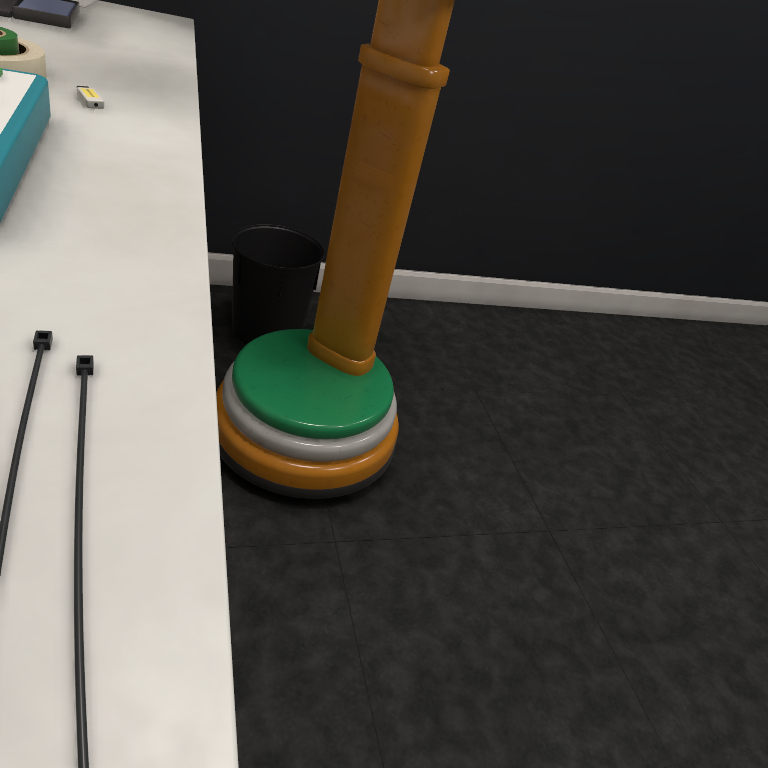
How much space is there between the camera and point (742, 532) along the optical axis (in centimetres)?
161.7

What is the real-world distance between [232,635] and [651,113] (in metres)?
1.864

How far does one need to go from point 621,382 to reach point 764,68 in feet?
3.403

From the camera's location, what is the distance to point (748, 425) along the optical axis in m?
2.026

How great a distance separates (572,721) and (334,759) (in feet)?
1.389

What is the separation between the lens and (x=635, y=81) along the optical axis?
1.899 metres

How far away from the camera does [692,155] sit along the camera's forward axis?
210.3 centimetres

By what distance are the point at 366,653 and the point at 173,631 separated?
0.961 m

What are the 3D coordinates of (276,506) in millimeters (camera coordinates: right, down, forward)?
(-224, 255, 1352)

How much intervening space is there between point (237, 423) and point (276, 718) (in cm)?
55.5

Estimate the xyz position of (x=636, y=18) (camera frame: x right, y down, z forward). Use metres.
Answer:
(0.695, -1.006, 1.785)

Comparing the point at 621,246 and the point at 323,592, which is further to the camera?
the point at 621,246

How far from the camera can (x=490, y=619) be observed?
4.098 ft

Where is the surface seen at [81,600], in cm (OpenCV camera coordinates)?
(-11.8, 8.4, 25.2)

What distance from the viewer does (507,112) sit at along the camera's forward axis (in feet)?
6.131

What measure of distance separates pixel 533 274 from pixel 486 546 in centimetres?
117.0

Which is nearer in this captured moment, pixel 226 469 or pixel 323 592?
pixel 323 592

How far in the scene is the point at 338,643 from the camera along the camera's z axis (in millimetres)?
1140

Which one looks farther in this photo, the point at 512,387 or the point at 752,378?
the point at 752,378

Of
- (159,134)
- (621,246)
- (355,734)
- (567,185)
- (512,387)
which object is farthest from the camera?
(621,246)

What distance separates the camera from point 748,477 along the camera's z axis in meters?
1.806

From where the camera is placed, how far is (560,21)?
5.720ft

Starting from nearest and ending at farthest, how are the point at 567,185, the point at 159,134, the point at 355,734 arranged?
1. the point at 159,134
2. the point at 355,734
3. the point at 567,185
